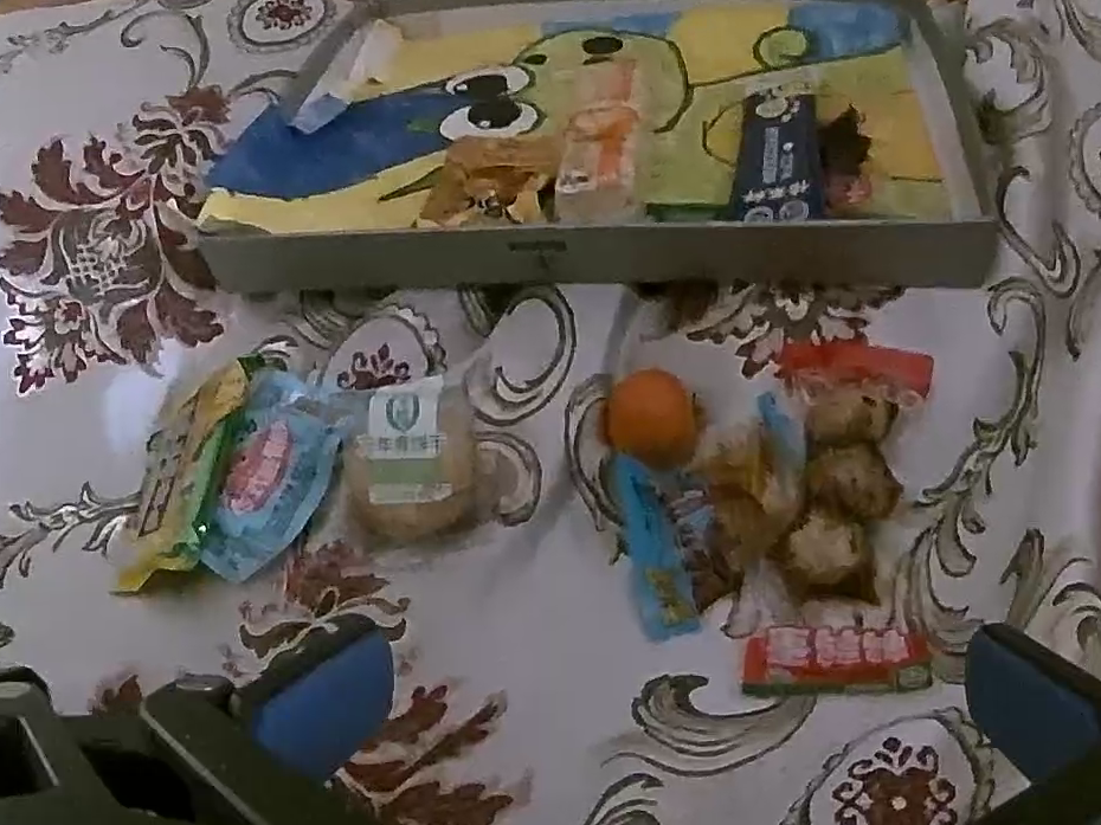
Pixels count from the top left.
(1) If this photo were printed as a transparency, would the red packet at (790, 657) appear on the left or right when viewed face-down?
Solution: Left
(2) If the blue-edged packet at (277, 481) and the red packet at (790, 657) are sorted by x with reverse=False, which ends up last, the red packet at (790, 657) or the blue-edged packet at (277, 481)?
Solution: The red packet
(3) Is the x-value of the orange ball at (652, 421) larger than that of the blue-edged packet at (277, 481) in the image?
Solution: Yes
